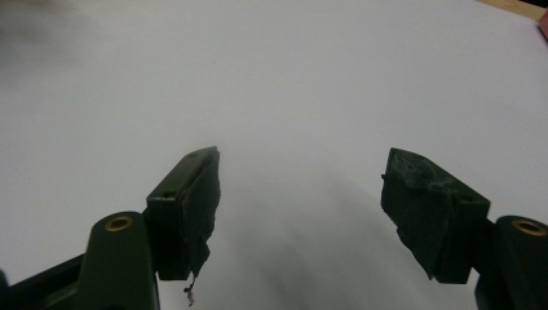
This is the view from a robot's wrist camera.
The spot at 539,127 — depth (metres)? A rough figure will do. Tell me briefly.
In this image, the depth of the spot at 539,127 is roughly 0.21 m.
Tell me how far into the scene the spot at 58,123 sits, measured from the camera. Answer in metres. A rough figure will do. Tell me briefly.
The range from the camera to the spot at 58,123 is 0.19 m.
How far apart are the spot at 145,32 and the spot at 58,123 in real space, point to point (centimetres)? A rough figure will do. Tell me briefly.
The distance separating the spot at 145,32 and the spot at 58,123 is roughly 12 cm.
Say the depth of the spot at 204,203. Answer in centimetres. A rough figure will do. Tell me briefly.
The spot at 204,203 is at a depth of 8 cm.
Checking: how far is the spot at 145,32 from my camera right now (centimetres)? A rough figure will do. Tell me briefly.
The spot at 145,32 appears at a camera distance of 27 cm.
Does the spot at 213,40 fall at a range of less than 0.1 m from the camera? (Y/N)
N.
